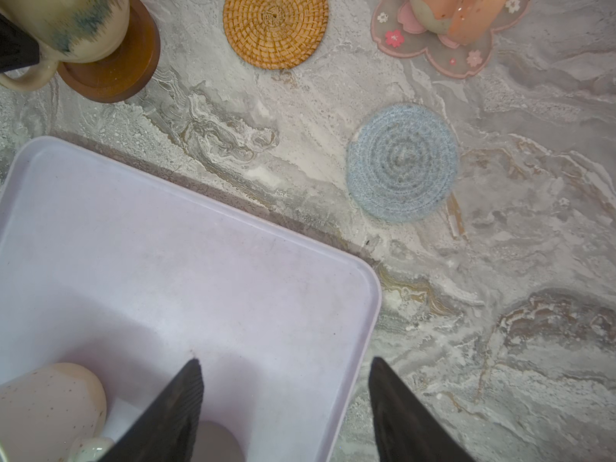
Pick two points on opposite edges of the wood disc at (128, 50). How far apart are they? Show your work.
True span ~ 10.1 cm
Opposite edges: (80, 94), (156, 26)
Span in pixels = sqrt((156 - 80)**2 + (94 - 26)**2) = 102 px
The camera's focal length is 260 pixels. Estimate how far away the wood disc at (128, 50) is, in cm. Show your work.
Depth = focal length * true span / span in pixels = 260 * 10.1 / 102 = 25.7 cm
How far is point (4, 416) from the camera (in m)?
0.174
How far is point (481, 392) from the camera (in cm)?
24.1
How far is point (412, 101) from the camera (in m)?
0.258
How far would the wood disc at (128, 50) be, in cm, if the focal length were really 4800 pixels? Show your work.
Depth = focal length * true span / span in pixels = 4800 * 10.1 / 102 = 475.3 cm
